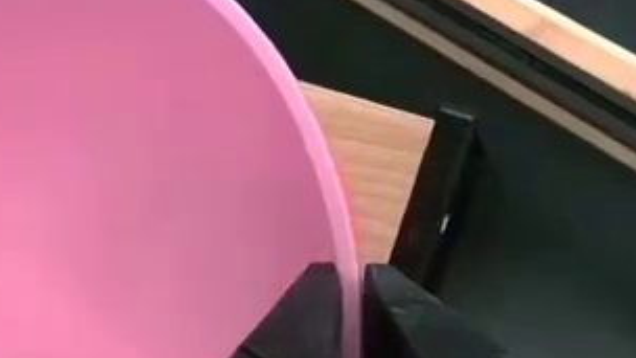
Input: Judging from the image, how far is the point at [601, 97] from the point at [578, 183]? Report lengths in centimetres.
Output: 4.7 centimeters.
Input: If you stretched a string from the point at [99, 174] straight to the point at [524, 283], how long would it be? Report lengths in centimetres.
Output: 28.1 centimeters.
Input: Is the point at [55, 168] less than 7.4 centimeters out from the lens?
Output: No.
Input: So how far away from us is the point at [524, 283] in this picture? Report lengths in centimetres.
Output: 37.2 centimeters.
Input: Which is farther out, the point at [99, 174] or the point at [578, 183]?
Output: The point at [578, 183].
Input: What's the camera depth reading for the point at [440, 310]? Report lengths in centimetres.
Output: 8.8 centimeters.
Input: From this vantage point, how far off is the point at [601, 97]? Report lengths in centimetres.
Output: 36.8 centimeters.
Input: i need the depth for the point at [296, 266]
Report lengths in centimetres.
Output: 12.5 centimeters.
